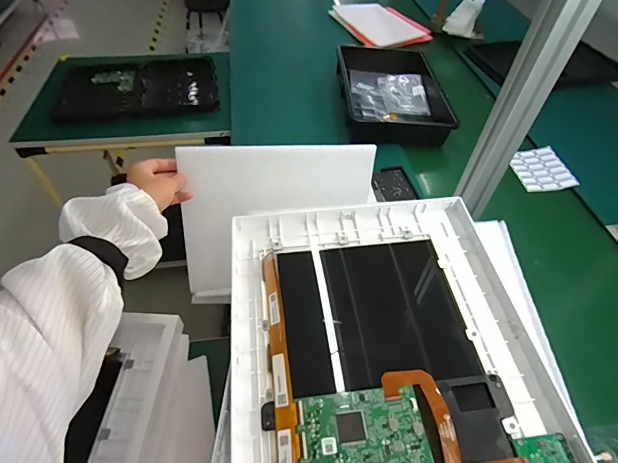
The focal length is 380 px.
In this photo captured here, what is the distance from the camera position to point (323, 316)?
111.8 cm

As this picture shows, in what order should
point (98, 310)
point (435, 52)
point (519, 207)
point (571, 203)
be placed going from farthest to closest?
point (435, 52)
point (519, 207)
point (571, 203)
point (98, 310)

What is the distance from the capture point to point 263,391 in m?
0.306

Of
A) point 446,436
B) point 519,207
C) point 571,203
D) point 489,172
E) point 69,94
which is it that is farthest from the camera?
point 69,94

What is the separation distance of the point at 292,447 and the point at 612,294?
884mm

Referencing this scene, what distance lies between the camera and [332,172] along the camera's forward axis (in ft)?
1.882

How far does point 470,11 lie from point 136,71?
1.204 meters

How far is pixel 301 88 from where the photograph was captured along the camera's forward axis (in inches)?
50.51

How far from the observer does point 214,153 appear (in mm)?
519

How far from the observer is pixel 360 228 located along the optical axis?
0.414 m

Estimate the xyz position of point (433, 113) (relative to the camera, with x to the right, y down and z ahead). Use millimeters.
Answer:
(359, -341, 1096)

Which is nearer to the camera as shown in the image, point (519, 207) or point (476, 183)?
point (476, 183)

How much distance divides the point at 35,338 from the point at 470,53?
153.1 centimetres

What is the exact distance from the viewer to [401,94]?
3.828 feet

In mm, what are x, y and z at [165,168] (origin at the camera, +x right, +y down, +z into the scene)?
(-198, -87, 527)

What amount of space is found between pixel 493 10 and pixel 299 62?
2.667 ft

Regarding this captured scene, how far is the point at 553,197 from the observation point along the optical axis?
37.47 inches

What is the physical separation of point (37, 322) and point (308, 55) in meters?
1.342

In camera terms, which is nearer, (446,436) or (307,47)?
(446,436)

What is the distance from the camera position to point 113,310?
32.1cm

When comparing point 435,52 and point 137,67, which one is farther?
point 435,52

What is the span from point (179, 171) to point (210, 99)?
0.714 metres

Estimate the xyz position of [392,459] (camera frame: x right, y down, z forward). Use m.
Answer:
(0.059, 0.162, 0.270)
